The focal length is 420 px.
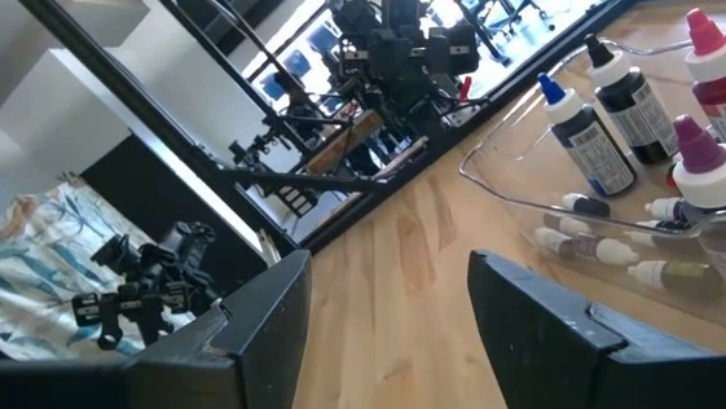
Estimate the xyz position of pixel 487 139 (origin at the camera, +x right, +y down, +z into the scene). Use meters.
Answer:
(0.191, -0.101, 0.652)

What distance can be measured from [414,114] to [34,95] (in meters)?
3.733

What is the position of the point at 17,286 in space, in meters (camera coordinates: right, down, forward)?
(-1.982, 0.471, 2.393)

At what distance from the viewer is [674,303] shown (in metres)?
0.253

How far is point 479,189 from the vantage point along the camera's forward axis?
21.63 inches

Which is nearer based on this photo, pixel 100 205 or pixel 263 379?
pixel 263 379

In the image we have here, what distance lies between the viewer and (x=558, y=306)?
0.073m

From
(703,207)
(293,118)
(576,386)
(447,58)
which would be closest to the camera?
(576,386)

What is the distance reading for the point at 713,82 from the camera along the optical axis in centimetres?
24.6

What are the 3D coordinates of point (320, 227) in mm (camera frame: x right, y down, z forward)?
(-86, 45, 857)

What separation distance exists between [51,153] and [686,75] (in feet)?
13.288

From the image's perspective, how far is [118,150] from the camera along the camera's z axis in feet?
10.187

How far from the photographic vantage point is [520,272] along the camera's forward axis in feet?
0.296

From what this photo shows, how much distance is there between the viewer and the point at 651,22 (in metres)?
0.562

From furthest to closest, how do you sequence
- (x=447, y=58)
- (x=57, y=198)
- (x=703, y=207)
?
(x=57, y=198) → (x=447, y=58) → (x=703, y=207)

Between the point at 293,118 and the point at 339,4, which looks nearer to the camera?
the point at 339,4

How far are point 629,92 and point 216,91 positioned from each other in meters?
3.785

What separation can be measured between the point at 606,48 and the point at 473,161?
0.978ft

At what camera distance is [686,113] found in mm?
371

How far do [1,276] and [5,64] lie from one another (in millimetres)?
1828

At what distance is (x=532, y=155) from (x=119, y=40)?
4027 millimetres

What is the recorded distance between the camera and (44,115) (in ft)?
10.766

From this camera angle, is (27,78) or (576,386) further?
(27,78)
